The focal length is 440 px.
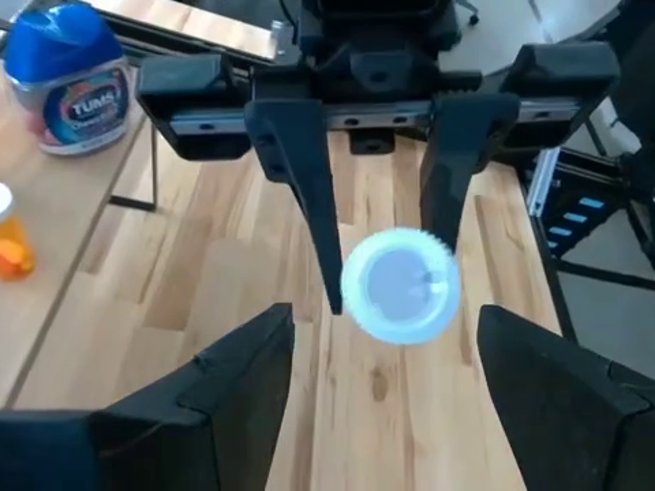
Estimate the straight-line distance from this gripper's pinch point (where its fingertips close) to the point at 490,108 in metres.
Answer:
0.111

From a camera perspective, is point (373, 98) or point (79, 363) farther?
point (79, 363)

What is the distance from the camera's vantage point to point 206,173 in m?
0.549

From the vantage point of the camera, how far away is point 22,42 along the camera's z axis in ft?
0.864

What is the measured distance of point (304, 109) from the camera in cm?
16.6

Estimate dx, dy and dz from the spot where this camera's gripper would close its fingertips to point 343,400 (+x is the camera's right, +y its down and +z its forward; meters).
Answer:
(-0.001, 0.131, 0.320)

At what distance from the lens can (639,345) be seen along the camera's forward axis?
5.778 feet

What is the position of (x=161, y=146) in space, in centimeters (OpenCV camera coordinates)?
(-20.2, -12.1, 55.5)

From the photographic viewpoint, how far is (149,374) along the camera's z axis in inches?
15.66

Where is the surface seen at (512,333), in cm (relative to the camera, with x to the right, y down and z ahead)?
(3.8, 1.8, 8.7)

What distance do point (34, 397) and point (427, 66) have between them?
386mm

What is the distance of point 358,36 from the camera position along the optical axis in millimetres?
169

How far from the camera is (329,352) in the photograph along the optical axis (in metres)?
0.454

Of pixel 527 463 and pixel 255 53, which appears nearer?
pixel 527 463

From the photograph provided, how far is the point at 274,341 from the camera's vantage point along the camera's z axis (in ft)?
0.276

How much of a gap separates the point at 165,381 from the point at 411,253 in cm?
6.4

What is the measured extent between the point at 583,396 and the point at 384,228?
51.5 centimetres

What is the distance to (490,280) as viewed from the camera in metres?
0.572

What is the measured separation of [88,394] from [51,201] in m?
0.171

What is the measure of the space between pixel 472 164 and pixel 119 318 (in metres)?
0.364

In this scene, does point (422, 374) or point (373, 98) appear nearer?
point (373, 98)

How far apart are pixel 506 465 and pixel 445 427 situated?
0.238 ft

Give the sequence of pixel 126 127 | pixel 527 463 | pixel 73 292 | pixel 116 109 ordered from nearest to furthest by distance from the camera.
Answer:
pixel 527 463 → pixel 116 109 → pixel 126 127 → pixel 73 292

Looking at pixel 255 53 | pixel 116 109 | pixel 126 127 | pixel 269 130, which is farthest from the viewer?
pixel 255 53

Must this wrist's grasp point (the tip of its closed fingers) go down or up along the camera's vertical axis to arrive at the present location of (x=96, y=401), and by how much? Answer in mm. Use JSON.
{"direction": "down", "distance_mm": 109}

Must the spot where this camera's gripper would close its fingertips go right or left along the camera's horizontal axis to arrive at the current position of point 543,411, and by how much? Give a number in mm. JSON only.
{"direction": "right", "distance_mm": 22}

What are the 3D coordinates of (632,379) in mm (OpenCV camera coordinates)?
(48, 21, 66)
